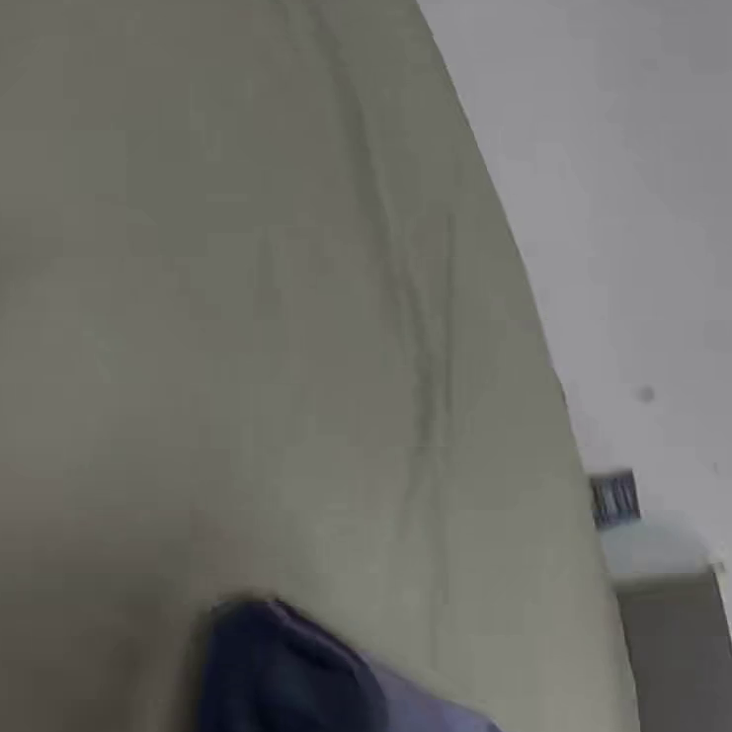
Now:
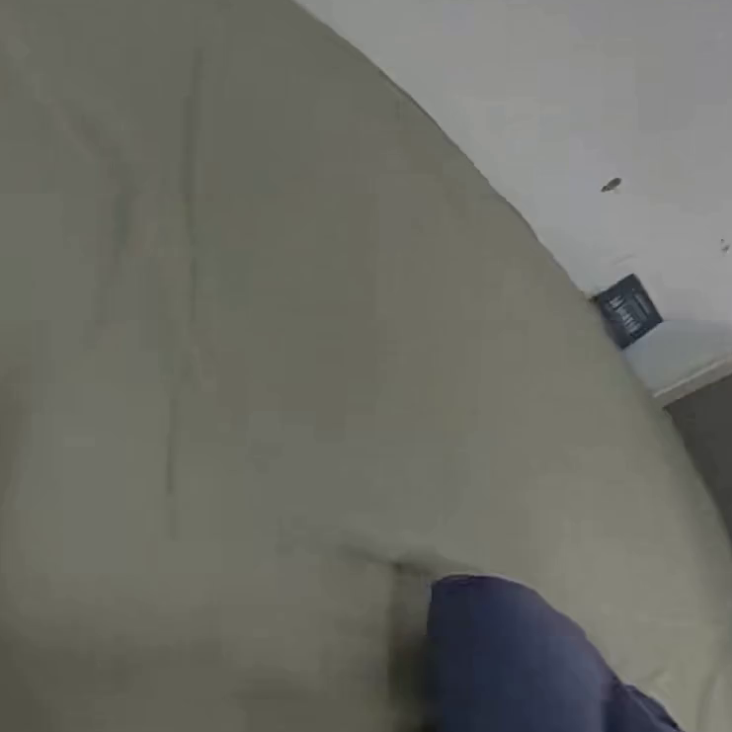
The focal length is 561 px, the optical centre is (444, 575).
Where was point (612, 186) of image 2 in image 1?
[647, 396]
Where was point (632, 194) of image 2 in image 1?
[660, 405]
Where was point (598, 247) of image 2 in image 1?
[612, 441]
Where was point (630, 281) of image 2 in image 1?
[626, 475]
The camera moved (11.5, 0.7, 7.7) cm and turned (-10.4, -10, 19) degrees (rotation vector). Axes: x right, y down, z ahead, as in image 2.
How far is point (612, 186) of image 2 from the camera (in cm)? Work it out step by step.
In image 1: (647, 396)
Lens distortion: too large to triangulate
Depth ≈ 87.2 cm
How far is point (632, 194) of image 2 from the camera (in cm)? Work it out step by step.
In image 1: (660, 405)
Lens distortion: too large to triangulate
Depth ≈ 88.6 cm
